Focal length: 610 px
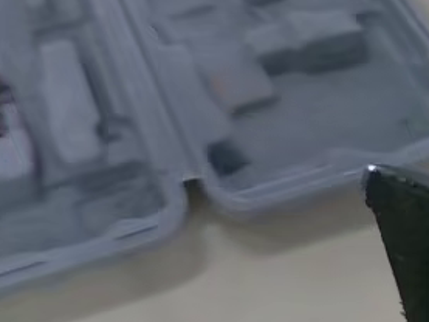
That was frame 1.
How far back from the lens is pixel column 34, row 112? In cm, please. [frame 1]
About 24.9 centimeters.

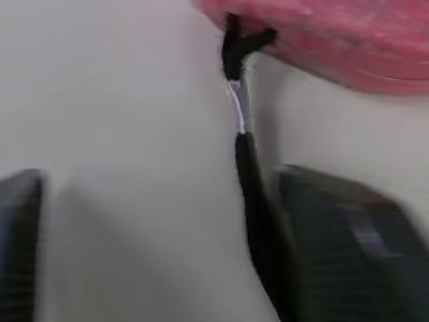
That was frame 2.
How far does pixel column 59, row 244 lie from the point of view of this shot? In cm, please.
The camera is 9.6 centimeters from pixel column 59, row 244.

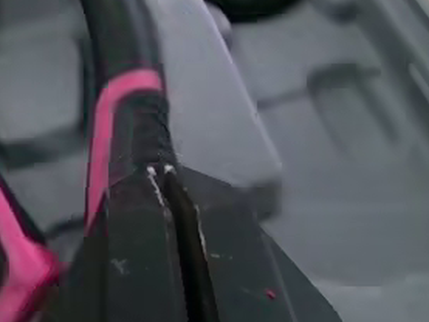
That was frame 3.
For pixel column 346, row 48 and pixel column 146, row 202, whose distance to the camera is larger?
Pixel column 346, row 48 is more distant.

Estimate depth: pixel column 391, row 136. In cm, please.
Somewhere near 12.7 centimeters.

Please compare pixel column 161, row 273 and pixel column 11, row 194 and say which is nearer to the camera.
Pixel column 161, row 273.

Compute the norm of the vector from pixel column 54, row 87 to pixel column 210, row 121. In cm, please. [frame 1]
~6.7 centimeters

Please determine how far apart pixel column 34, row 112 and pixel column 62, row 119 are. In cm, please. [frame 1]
roughly 1.4 centimeters

